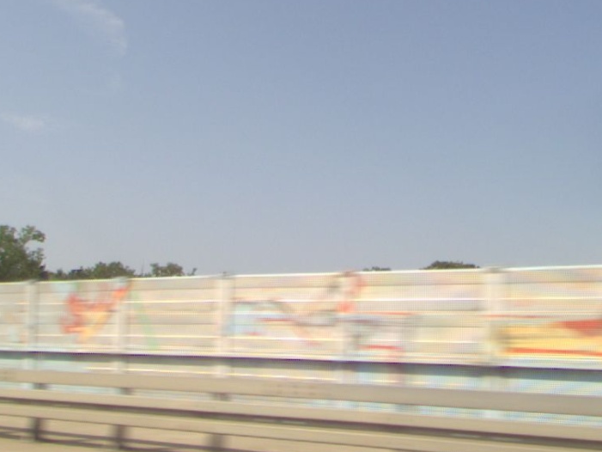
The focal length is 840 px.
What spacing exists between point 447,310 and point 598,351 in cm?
183

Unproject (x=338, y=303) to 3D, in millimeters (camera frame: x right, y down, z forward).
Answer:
(495, 994, 11104)

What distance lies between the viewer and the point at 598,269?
372 inches

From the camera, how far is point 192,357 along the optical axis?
40.1ft

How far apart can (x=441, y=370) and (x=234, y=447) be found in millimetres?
2695

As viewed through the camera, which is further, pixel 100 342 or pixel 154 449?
pixel 100 342

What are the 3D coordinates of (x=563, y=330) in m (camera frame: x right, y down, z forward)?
(3.00, 1.15, 9.56)

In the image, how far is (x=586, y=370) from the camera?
922 centimetres

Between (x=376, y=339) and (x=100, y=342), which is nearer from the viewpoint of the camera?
(x=376, y=339)

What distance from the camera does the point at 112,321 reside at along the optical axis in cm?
1315

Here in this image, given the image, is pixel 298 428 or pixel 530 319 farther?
pixel 530 319

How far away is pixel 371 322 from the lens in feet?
35.4

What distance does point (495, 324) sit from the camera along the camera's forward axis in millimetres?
9960

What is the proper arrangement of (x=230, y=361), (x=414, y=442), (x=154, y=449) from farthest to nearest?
(x=230, y=361) → (x=154, y=449) → (x=414, y=442)

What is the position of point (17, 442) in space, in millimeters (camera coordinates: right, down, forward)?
(-3274, 2405, 9547)

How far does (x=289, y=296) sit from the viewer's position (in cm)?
1149

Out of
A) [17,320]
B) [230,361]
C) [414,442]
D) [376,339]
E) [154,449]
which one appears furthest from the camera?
[17,320]

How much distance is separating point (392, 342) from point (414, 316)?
432 mm

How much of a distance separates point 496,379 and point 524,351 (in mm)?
456

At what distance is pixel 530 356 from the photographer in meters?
9.68

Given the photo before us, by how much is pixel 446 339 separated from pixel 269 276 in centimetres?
275

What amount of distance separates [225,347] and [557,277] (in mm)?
4740

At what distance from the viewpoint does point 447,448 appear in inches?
266
